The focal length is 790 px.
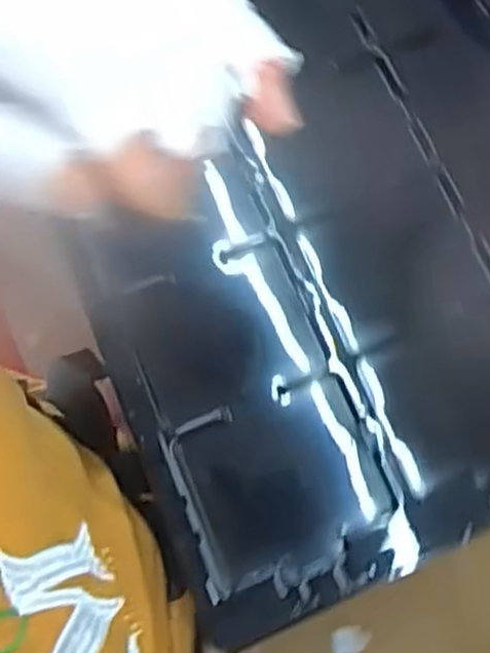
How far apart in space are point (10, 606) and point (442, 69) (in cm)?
36.2

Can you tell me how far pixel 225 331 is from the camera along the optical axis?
1.415 feet

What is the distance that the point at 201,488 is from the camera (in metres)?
0.423

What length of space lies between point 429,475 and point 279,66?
0.884ft

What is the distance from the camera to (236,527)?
41.7 cm

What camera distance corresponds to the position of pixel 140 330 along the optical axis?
433mm

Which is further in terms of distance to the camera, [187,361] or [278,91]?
[187,361]

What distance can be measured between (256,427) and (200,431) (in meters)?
0.029

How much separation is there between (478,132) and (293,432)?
206 millimetres

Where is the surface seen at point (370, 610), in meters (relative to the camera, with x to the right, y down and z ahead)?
(0.097, 0.214, 0.633)

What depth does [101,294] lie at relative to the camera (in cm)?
43.0

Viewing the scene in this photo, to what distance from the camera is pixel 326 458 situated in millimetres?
421

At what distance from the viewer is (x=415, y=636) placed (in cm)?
62.6

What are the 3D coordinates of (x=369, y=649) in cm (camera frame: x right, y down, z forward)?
(9.5, 23.9, 62.4)

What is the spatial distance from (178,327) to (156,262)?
0.037 m

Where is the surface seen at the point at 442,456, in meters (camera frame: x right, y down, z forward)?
(0.105, 0.067, 0.424)

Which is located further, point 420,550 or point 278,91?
point 420,550

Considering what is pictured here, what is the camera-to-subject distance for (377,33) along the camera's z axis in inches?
18.40

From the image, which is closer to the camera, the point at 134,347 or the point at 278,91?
the point at 278,91

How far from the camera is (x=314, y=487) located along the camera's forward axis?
0.418 meters

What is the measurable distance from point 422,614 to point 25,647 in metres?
0.420
